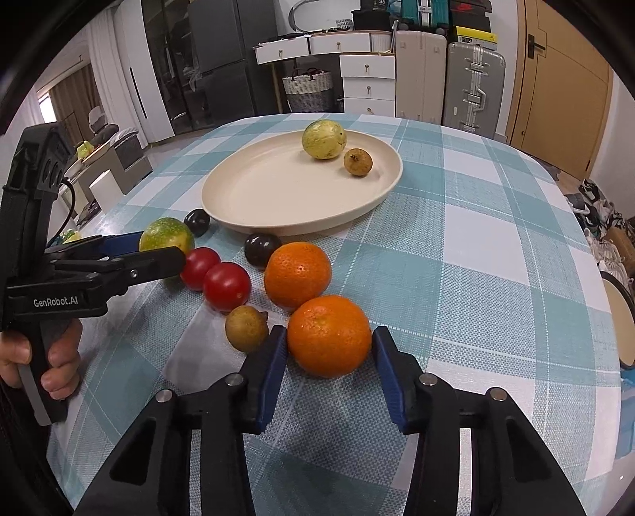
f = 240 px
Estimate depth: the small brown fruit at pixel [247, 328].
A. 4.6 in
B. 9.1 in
A
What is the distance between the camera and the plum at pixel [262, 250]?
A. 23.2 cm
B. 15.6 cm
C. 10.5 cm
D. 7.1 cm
B
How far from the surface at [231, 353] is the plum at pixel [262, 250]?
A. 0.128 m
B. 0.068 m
B
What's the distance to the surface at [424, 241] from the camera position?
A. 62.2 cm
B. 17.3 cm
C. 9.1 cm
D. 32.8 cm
B
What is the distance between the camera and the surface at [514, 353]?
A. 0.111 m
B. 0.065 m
A
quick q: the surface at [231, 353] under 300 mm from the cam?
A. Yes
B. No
A
